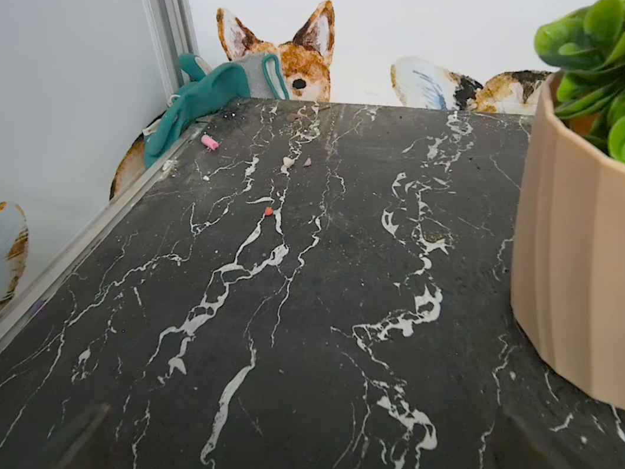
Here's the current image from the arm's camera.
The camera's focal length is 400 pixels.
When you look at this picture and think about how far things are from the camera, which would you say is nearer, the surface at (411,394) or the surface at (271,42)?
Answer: The surface at (411,394)
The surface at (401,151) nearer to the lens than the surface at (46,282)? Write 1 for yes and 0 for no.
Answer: 0
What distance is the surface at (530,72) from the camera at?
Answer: Around 41.4 cm
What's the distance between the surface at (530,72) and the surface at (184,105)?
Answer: Around 38.1 cm
